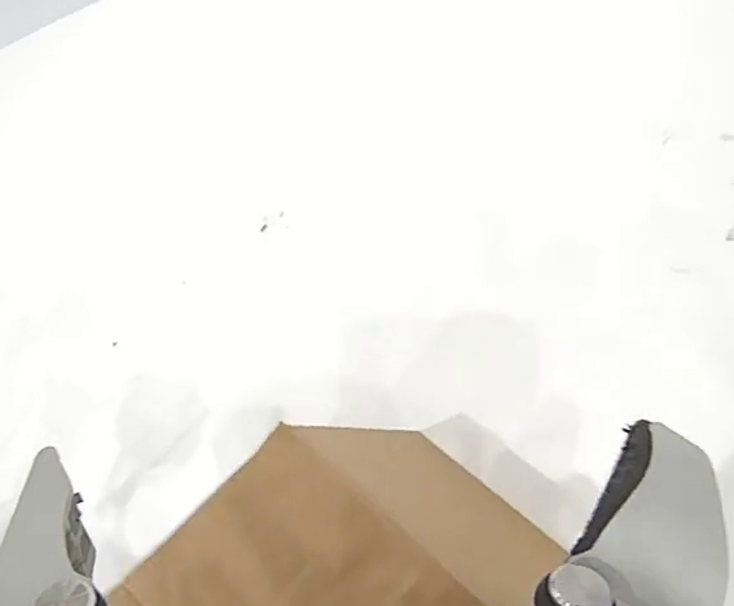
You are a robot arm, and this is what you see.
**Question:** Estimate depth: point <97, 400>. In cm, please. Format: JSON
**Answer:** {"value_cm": 33.2}

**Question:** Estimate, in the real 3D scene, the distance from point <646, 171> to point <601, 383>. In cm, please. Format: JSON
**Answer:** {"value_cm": 6.5}

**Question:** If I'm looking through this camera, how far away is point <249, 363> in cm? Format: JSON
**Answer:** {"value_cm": 27.5}

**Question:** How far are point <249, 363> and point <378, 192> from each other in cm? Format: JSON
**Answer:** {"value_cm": 9.2}

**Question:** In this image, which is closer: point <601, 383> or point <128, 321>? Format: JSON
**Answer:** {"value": "point <601, 383>"}

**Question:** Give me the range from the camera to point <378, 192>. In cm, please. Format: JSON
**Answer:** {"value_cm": 25.2}

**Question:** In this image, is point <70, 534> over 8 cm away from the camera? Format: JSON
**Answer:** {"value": true}

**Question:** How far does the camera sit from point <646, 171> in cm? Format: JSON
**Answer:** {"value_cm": 19.7}

